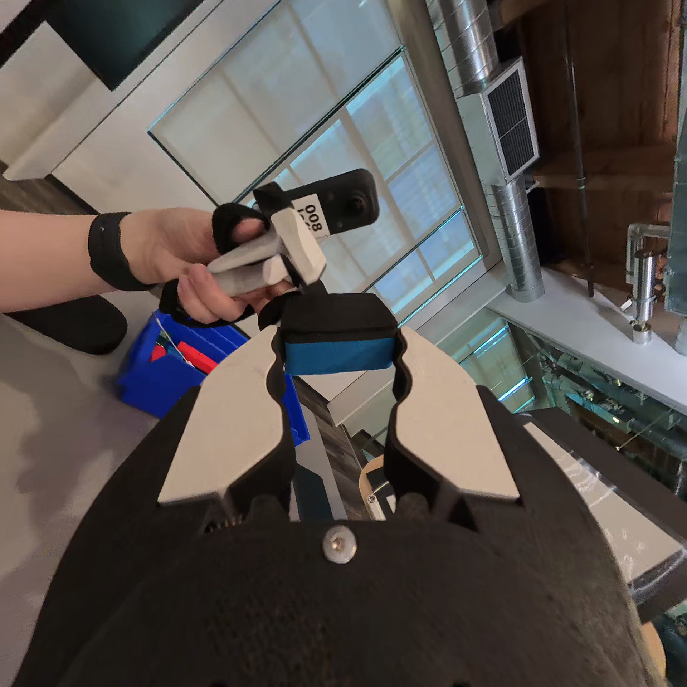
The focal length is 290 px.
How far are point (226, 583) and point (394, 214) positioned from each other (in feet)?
11.12

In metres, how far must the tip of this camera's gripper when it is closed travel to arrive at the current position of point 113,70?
1.38

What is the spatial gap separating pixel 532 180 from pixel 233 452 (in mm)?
3529

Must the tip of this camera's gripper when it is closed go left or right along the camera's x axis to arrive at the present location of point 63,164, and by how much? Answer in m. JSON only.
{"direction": "left", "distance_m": 1.966}

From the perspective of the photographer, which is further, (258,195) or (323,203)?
(323,203)

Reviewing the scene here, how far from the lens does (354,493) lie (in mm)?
2654

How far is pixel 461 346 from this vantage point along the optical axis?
378.3cm

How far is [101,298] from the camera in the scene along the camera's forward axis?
458mm

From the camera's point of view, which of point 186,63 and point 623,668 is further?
point 186,63

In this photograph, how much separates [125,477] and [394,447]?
0.06 metres

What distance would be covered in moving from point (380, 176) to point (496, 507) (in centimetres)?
326.3

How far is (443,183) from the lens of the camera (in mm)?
3073

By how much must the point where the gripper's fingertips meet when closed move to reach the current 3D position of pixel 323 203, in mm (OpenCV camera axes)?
(-16, -114, 102)

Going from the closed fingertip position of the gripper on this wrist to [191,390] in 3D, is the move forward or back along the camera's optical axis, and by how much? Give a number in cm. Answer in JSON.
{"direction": "back", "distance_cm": 5.5}

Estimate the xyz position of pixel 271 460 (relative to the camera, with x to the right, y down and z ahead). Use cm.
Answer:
(-1.7, 2.8, 6.9)

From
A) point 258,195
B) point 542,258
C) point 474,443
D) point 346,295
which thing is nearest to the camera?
point 474,443

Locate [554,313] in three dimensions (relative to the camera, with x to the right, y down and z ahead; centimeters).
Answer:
(220.7, -31.3, 301.5)

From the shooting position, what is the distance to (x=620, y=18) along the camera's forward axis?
5.771ft

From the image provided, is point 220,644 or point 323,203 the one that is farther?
point 323,203

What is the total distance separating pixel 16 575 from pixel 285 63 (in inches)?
121.31

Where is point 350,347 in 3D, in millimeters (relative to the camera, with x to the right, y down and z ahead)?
(3, 2, 120)

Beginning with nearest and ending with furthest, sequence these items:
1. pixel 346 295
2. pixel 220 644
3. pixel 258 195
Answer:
pixel 220 644 → pixel 346 295 → pixel 258 195

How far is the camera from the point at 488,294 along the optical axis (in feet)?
11.53

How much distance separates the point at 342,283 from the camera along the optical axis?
327.2 centimetres

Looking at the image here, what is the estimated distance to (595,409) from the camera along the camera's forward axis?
3754 mm

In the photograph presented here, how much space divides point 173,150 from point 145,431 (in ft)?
8.77

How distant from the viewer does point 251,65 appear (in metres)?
2.16
